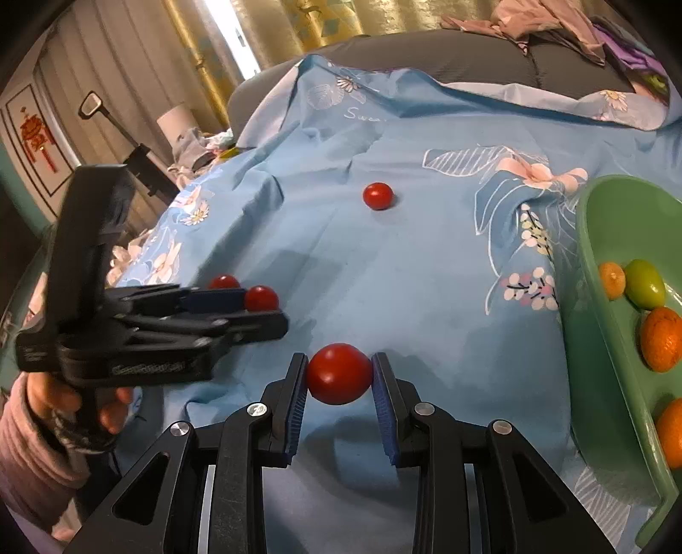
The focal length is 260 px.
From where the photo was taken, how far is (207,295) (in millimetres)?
183

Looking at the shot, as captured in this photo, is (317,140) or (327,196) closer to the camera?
(327,196)

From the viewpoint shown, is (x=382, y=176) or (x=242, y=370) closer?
(x=242, y=370)

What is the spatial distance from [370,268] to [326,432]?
125 mm

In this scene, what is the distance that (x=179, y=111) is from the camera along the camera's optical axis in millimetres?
766

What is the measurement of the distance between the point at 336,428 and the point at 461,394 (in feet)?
0.220

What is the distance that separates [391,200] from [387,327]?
13.2 cm

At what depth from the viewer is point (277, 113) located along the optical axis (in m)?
0.501

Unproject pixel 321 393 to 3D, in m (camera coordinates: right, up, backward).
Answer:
(-0.008, -0.044, -0.108)

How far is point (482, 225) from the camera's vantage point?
0.187 m

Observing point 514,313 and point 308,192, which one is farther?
point 308,192

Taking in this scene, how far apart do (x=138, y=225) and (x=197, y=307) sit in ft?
7.459

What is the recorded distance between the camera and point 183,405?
13.3 centimetres

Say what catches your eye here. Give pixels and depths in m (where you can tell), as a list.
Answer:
- tomato (338, 374): 0.107 m
- green fruit (645, 283)
- green bowl (597, 323)

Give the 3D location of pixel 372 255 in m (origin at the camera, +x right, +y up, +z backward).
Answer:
(0.027, 0.030, -0.210)

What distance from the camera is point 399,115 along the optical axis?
0.420 meters

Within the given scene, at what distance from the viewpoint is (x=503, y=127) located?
29.1cm

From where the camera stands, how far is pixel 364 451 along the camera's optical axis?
0.108 meters
